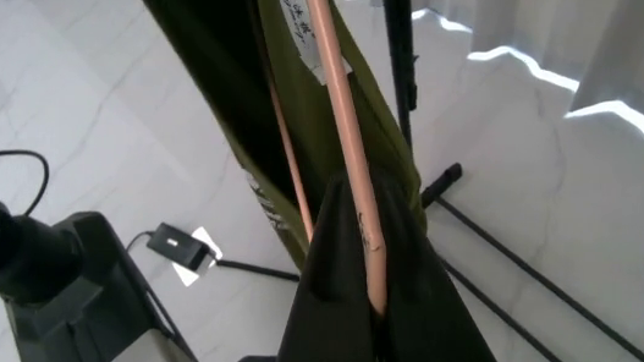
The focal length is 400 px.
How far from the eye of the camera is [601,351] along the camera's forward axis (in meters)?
0.883

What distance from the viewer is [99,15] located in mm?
2270

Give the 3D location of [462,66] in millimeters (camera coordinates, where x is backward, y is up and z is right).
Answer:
(-1413, 411, 505)

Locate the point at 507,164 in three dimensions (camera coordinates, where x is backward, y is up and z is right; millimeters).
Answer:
(-1175, 50, 558)

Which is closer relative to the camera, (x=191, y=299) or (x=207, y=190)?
(x=191, y=299)

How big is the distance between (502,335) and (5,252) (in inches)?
39.03

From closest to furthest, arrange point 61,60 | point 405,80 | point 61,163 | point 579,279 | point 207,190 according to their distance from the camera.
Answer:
1. point 405,80
2. point 579,279
3. point 207,190
4. point 61,163
5. point 61,60

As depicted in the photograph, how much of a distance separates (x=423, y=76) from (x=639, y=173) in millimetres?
722

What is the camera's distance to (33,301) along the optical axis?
1.443 feet

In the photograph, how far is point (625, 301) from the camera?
0.919 meters

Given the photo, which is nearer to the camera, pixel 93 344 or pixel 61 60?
pixel 93 344

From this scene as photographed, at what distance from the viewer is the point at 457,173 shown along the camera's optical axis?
1.181 m

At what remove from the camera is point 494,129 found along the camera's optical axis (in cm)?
124.8

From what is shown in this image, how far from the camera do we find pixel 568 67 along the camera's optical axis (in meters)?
1.232

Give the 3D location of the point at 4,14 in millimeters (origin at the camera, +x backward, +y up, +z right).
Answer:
(-2618, 1102, -2099)

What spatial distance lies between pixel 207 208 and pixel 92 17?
1.656m

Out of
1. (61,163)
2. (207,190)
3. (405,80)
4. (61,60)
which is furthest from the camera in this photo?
(61,60)

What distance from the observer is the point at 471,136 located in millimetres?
1257

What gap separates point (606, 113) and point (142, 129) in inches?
66.44

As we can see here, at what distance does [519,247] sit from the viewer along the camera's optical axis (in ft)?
3.424

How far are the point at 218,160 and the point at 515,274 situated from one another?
104.7cm

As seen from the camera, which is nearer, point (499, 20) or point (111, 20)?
point (499, 20)

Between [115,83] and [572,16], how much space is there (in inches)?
73.19
